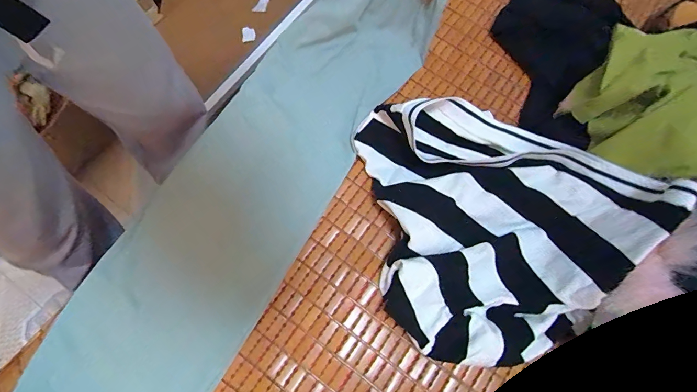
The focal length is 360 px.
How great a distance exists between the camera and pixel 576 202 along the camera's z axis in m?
0.434

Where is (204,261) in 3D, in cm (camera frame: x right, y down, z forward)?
(-18.7, 8.5, 46.9)

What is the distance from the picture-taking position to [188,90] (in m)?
0.573

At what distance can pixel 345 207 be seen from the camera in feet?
1.618

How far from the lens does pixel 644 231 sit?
371 millimetres

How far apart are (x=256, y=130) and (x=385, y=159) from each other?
195 millimetres

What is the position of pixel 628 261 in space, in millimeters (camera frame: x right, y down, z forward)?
(289, 68, 368)

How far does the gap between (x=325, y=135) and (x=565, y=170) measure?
1.049 ft

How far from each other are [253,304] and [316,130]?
0.835ft

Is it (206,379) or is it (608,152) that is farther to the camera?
(608,152)

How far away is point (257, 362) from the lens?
17.12 inches

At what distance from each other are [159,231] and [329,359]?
0.275 metres

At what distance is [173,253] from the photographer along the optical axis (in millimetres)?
470

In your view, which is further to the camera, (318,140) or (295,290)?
(318,140)

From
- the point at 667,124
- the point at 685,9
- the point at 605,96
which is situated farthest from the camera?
the point at 685,9

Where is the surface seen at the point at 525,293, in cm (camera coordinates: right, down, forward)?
(21.3, 11.7, 43.0)

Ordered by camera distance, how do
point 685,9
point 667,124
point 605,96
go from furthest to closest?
point 685,9
point 605,96
point 667,124

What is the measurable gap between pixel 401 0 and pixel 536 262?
0.423m

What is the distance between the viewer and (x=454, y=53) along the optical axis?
1.898ft

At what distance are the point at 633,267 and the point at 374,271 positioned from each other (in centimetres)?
27.7

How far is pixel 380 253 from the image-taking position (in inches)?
18.62

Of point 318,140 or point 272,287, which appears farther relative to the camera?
point 318,140

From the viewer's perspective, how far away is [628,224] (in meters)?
0.391
